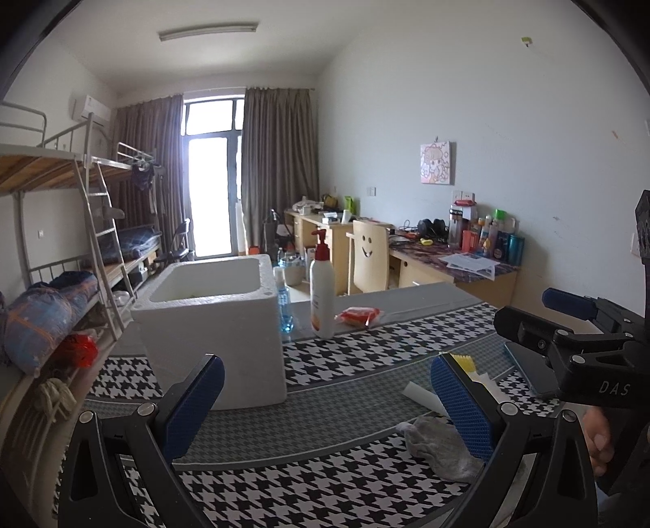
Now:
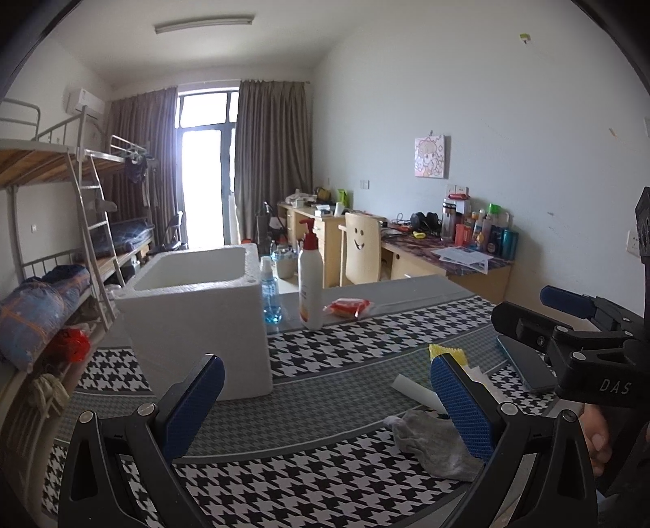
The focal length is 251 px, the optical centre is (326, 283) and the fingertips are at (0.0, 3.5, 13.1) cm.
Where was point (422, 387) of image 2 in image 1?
[431, 393]
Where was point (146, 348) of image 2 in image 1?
[161, 358]
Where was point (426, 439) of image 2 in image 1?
[436, 444]
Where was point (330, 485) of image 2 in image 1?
[344, 490]
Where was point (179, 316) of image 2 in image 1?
[196, 327]
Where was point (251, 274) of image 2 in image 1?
[267, 287]
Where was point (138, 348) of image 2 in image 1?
[153, 357]
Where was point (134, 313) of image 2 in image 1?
[151, 324]
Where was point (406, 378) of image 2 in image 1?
[416, 385]
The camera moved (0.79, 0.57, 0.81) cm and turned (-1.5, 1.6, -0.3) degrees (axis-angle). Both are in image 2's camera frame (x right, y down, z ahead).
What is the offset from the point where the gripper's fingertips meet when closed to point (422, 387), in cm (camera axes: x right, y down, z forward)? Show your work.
Same point in image 1: (431, 393)
Lens distortion: too large to triangulate
Depth by eye ≈ 29.0 cm
Right of the camera ≈ 12.5 cm
Down from the camera ≈ 13.6 cm
From the fingertips = (right, down, depth) - fingertips = (12.5, 13.6, 29.0) - (0.0, 3.5, 13.1) = (12.5, 10.1, 15.9) cm
Between the fingers? no
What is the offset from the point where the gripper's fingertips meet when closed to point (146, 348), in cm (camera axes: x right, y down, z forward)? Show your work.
Same point in image 1: (161, 358)
Lens distortion: too large to triangulate
Depth by eye ≈ 21.8 cm
Right of the camera ≈ -20.1 cm
Down from the camera ≈ 7.3 cm
From the fingertips = (right, down, depth) - fingertips = (-20.1, 7.3, 21.8) - (0.0, 3.5, 13.1) = (-20.1, 3.8, 8.7) cm
Between the fingers? no
